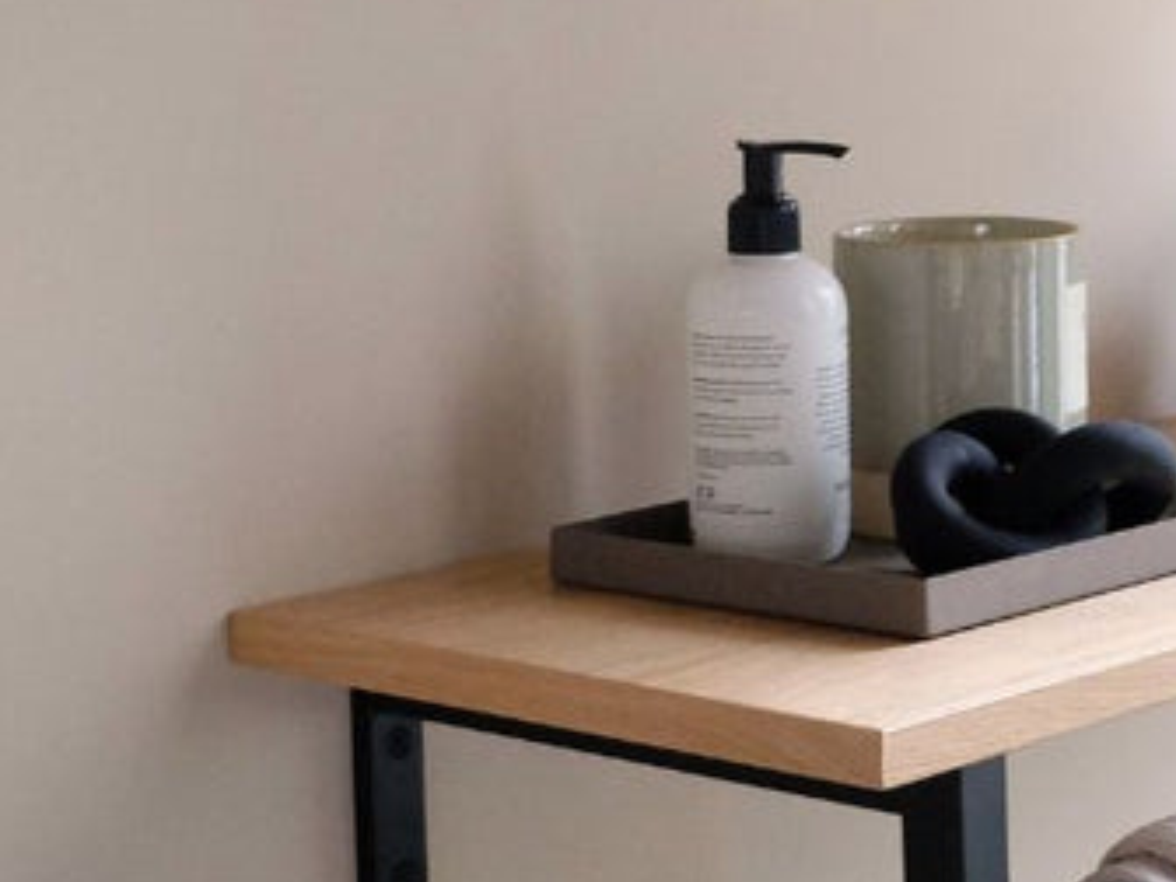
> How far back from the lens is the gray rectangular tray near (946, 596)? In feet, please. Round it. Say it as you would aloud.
seven feet
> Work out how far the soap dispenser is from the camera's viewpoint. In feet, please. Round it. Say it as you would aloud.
seven feet
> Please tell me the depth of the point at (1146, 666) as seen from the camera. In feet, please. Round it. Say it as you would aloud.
seven feet
